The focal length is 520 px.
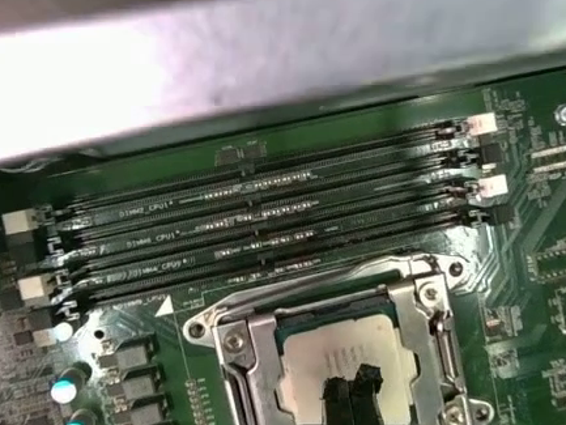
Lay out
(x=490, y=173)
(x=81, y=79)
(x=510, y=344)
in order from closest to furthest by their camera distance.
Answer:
(x=81, y=79), (x=490, y=173), (x=510, y=344)

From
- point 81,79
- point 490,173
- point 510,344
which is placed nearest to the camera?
point 81,79

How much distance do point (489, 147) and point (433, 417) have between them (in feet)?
0.322

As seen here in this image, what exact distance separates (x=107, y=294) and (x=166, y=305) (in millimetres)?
20

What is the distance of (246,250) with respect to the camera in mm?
181

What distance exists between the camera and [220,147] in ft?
0.583

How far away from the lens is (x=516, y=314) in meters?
0.189

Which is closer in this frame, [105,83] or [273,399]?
[105,83]

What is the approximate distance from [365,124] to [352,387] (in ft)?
0.283

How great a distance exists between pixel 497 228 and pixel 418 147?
43mm

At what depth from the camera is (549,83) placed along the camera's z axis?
182 millimetres

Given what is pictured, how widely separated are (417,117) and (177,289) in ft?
0.337

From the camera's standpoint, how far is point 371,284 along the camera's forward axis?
7.15 inches

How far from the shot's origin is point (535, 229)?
0.187 m

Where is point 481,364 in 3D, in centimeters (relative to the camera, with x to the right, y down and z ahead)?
(7.4, 5.7, 19.0)

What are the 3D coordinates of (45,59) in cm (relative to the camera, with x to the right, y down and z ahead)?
(-1.3, -0.8, 2.9)

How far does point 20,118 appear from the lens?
29 millimetres

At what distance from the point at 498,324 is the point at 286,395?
0.082 metres

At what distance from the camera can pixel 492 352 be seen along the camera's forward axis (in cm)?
19.0

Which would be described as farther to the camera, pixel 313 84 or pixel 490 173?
pixel 490 173

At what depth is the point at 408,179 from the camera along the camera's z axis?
0.179m

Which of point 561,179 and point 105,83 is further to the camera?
point 561,179

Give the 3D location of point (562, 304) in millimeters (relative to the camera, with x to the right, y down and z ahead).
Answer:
(106, 35, 190)
